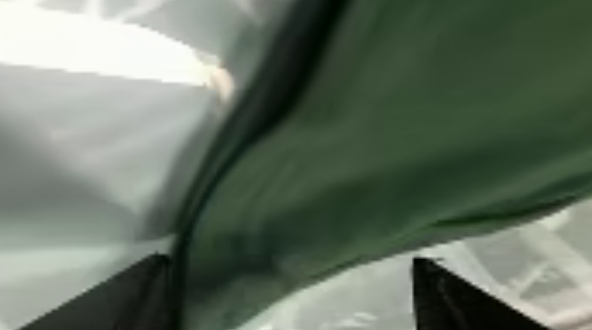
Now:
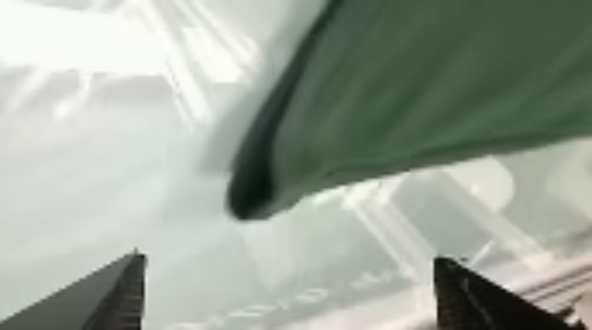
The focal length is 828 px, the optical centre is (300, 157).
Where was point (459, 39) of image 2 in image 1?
[561, 9]
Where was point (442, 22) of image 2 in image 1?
out of view
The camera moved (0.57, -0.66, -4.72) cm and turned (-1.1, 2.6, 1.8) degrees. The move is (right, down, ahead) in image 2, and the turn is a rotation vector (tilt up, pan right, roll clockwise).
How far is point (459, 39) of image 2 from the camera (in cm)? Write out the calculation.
In image 1: (561, 9)
Lens distortion: small
With the camera's turn undone = (561, 9) rotated by (1.1, -2.6, -1.8) degrees = (516, -13)
Disparity in x = 516 - 459 = 57 px
Pixels from centre = 516 - 300 = 216 px
Depth = (focal length * move right - pixels from centre * move ahead) / disparity = (828 * 0.57 - 216 * (-4.72)) / 57 = (471.96 - (-1019.52)) / 57 = 1491.48 / 57 = 26.2 cm
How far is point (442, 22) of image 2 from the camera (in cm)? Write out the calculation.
In image 1: out of view, so can't triangulate
Depth by eye ≈ 24.5 cm
